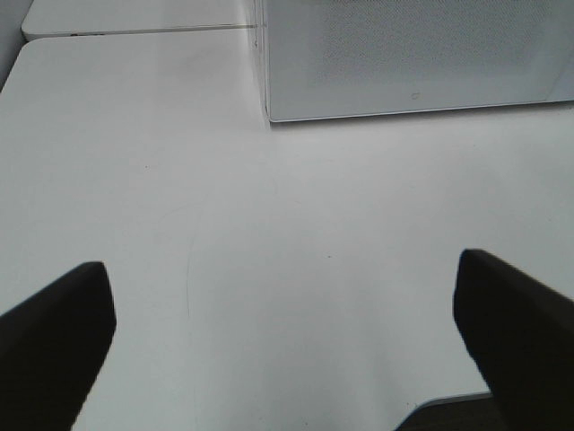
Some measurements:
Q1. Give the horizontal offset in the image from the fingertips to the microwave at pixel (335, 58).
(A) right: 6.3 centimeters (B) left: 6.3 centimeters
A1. A

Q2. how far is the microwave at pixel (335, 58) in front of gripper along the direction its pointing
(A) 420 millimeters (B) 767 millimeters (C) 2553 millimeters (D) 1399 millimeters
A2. A

